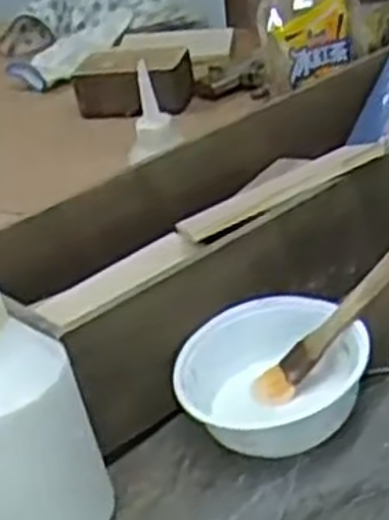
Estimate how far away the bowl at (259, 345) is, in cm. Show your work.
Edge pixels: (172, 373), (364, 373)
Actual size ≈ 11.7 cm
Size in pixels = 364 − 172 = 192 px
Focal length ≈ 940 px
Depth = focal length × actual size ÷ size in pixels = 940 × 11.7 ÷ 192 = 57.3 cm
